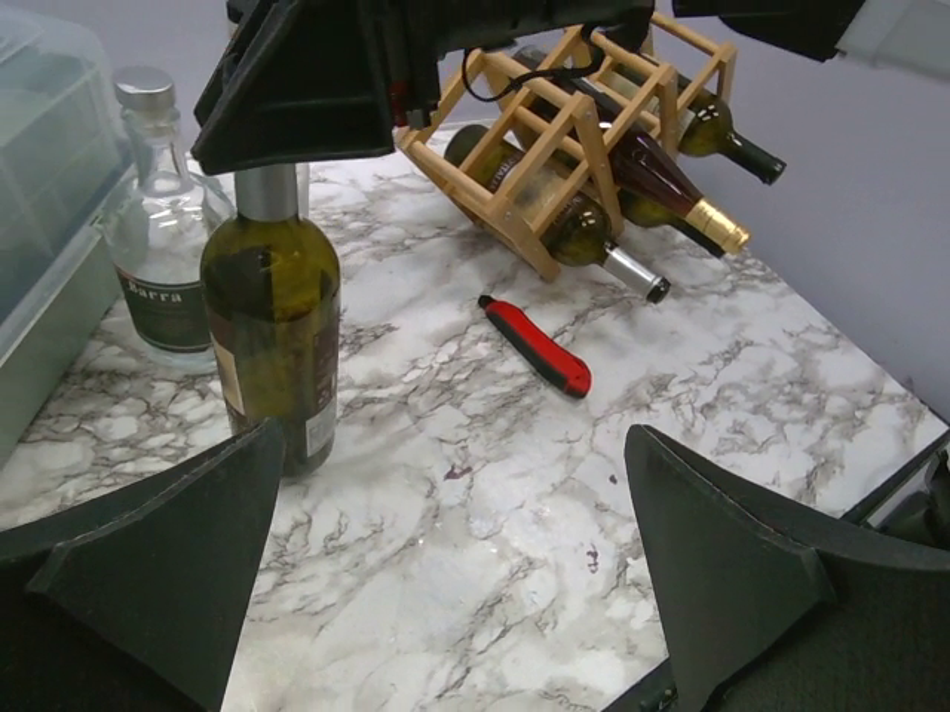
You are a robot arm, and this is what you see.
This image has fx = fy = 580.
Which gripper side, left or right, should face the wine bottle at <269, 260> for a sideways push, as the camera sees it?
left
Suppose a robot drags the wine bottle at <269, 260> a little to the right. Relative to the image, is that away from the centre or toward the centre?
toward the centre
